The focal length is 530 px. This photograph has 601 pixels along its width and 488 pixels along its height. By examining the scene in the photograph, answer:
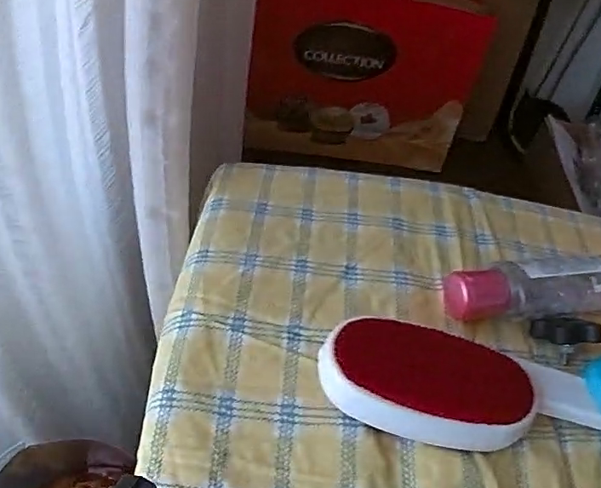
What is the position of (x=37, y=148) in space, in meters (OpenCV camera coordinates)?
(-0.161, -0.063, 0.291)

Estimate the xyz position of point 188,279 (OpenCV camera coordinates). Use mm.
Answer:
(-63, 19, 293)

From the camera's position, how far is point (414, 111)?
2.074ft

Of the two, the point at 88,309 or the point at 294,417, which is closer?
the point at 294,417

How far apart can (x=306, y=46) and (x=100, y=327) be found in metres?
0.370

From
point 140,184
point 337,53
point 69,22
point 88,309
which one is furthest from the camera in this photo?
point 337,53

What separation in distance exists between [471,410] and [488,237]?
6.04 inches

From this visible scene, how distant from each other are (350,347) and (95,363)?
0.327m

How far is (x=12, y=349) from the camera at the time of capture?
386mm

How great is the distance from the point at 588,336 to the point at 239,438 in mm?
193

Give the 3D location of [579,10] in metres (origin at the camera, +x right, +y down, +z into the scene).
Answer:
(0.536, -0.503, 0.890)

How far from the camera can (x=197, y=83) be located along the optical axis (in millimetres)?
440

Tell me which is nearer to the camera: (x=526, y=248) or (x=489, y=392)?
(x=489, y=392)

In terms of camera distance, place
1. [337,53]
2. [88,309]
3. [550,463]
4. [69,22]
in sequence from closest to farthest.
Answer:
[550,463] < [69,22] < [88,309] < [337,53]

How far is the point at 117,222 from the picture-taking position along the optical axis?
0.367m

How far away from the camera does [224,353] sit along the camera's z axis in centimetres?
25.6

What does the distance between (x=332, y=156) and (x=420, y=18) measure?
0.215 metres

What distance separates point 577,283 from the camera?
0.885ft

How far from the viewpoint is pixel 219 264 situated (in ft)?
0.975

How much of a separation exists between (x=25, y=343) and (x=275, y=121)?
393mm

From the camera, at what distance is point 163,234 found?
365 mm

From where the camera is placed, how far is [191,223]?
380mm
